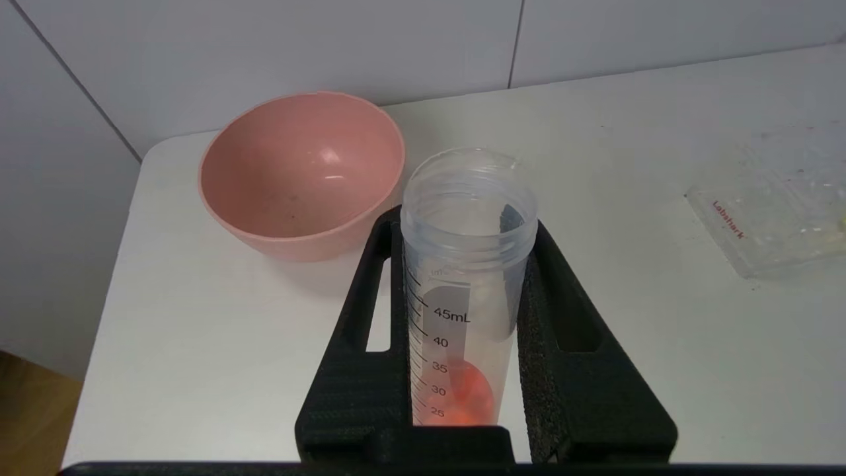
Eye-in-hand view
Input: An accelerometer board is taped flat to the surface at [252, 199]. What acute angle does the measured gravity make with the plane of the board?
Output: About 31 degrees.
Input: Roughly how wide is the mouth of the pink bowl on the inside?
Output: About 14 cm.
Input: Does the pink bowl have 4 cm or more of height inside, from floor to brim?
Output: Yes.
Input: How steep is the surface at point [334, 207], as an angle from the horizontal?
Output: About 3 degrees.
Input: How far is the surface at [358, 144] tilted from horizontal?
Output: About 68 degrees.
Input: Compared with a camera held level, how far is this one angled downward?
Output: About 57 degrees.
